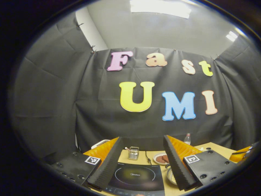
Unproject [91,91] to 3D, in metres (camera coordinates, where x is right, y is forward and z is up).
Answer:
(-0.446, 0.910, 0.089)

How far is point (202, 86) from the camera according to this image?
0.753 meters

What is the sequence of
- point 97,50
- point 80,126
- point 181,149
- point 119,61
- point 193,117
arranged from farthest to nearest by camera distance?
point 97,50 > point 119,61 > point 80,126 > point 193,117 > point 181,149

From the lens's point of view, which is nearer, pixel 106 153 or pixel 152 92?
pixel 106 153

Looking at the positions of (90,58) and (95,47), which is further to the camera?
(95,47)

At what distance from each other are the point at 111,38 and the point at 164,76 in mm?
2108

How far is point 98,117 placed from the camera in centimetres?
82.3

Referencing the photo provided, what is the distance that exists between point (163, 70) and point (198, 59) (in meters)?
0.705

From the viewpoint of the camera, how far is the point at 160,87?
0.832 metres

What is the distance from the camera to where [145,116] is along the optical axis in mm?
773

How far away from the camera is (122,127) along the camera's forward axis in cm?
77.5

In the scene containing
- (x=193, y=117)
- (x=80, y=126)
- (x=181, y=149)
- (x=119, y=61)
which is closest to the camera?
(x=181, y=149)

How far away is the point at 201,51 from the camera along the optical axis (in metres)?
1.494

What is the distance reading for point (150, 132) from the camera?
72.4 centimetres

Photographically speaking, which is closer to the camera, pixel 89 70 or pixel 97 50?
pixel 89 70

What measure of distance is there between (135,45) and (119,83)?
1.912 metres

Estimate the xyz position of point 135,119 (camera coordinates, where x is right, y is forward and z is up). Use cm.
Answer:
(4.4, 77.9, -22.7)

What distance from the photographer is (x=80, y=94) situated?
2.951 feet

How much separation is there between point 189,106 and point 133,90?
0.603 metres

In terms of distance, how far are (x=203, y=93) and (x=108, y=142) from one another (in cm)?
105.3

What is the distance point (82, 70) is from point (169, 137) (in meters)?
1.213

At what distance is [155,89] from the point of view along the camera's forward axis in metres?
0.833

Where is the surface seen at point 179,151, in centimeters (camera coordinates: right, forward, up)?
(5.8, 7.5, -7.6)
